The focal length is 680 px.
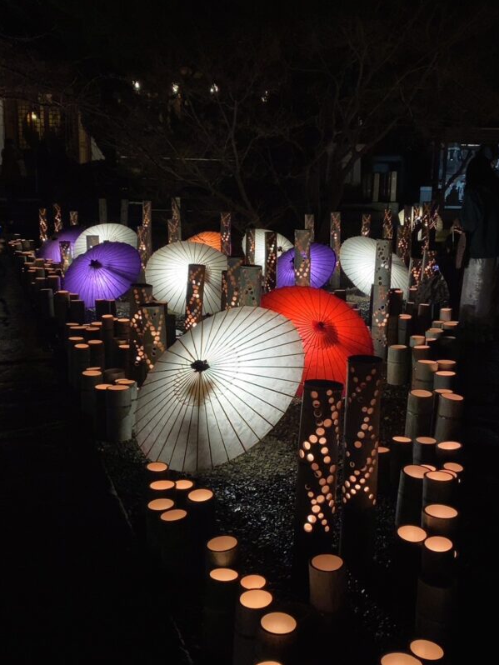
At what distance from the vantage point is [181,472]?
3332 millimetres

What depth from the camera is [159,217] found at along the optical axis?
1379 cm

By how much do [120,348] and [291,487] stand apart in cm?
214

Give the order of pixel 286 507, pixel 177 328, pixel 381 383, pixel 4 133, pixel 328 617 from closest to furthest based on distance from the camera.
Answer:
pixel 328 617
pixel 381 383
pixel 286 507
pixel 177 328
pixel 4 133

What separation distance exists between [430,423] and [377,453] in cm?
111

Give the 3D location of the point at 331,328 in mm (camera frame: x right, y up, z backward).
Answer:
(509, 22, -4199)

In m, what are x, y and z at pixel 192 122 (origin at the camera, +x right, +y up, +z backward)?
(-1.03, 3.81, -12.60)

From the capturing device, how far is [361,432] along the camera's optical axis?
270 cm

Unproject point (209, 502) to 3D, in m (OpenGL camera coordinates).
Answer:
(-0.16, -0.68, -2.71)

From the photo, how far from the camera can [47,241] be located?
10052mm

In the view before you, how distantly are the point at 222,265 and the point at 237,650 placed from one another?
16.9 ft

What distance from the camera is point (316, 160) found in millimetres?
12392

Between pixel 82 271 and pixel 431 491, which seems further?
pixel 82 271

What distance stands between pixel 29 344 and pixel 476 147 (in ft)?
44.7

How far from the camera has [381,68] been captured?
12161 mm

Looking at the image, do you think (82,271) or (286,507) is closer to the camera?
(286,507)

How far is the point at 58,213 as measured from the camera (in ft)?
37.0

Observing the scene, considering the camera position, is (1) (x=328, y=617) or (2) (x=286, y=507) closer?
(1) (x=328, y=617)

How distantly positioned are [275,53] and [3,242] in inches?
365

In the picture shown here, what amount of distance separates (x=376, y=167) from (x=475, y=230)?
44.7 ft

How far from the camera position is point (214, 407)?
3.25m

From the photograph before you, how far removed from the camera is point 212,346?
3398 mm

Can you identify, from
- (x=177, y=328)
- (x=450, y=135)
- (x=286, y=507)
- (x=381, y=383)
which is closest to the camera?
(x=381, y=383)
